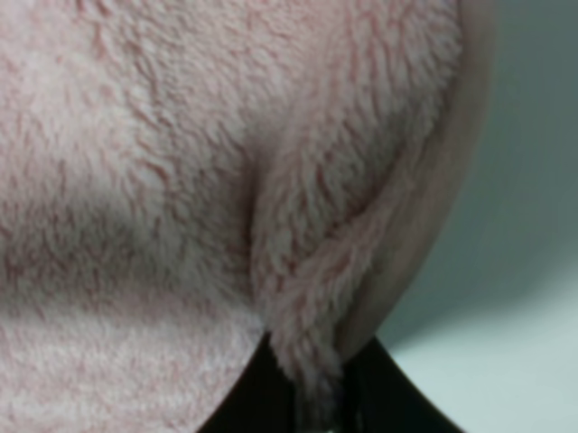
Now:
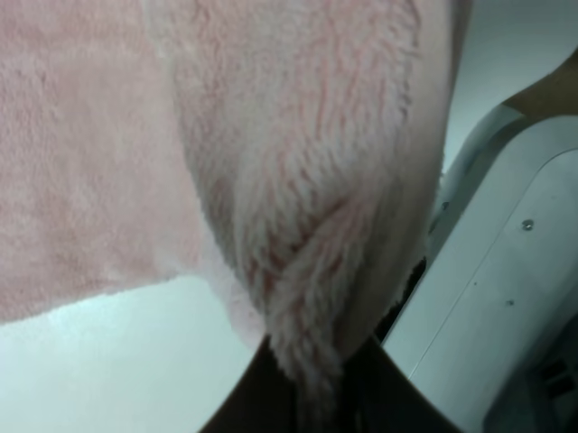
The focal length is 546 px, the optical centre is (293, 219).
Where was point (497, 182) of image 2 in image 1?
out of view
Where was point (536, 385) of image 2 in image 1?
out of view
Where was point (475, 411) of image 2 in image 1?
out of view
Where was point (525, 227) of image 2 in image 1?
out of view
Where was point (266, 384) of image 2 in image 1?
on the gripper
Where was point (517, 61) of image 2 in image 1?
out of view
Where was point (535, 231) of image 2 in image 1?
out of view
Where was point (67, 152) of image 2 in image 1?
out of view
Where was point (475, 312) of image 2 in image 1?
out of view
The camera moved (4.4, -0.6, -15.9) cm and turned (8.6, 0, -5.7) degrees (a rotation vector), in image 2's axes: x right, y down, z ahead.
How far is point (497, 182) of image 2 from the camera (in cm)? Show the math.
In image 1: out of view, so can't triangulate
Depth by eye ~ 42.5 cm
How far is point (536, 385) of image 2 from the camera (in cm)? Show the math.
In image 1: out of view, so can't triangulate
Depth by eye ~ 41.8 cm
